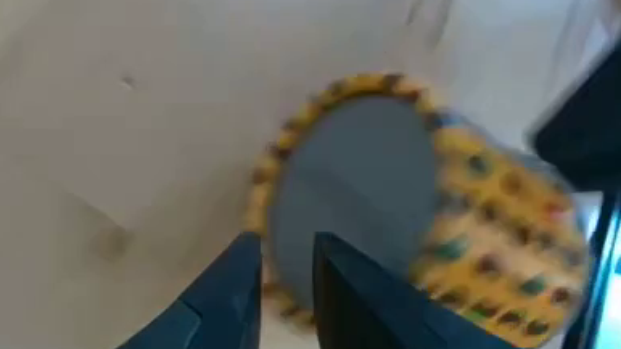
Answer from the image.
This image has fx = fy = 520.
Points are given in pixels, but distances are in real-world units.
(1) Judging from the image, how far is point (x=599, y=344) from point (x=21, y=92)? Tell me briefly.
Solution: distance from point (x=599, y=344) to point (x=21, y=92) is roughly 31.6 cm
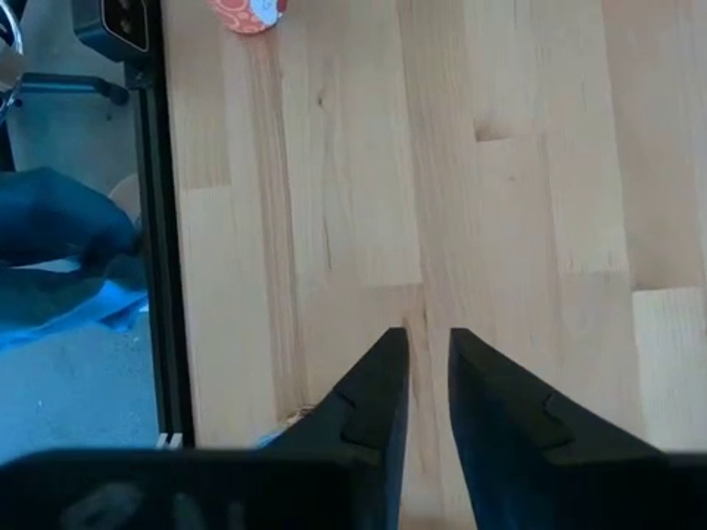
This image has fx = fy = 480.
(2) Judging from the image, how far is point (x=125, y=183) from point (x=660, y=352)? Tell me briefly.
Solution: distance from point (x=125, y=183) to point (x=660, y=352) is roughly 125.7 cm
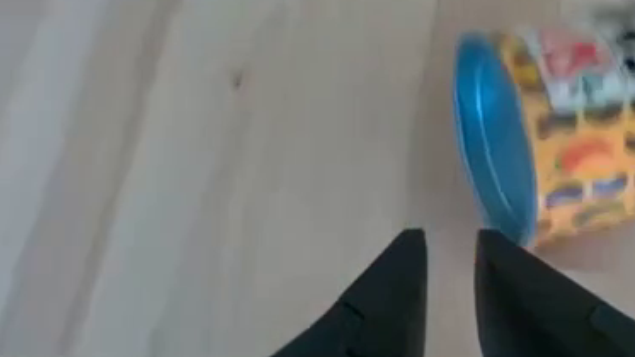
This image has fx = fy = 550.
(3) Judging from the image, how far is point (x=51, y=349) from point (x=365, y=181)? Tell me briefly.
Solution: distance from point (x=51, y=349) to point (x=365, y=181) is roughly 11.2 cm
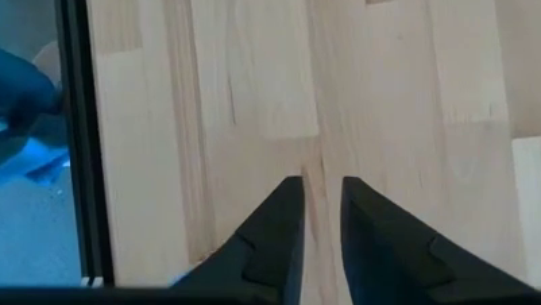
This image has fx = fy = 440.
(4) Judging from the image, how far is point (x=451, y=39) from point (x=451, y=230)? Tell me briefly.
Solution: distance from point (x=451, y=39) to point (x=451, y=230) is roughly 14.4 cm
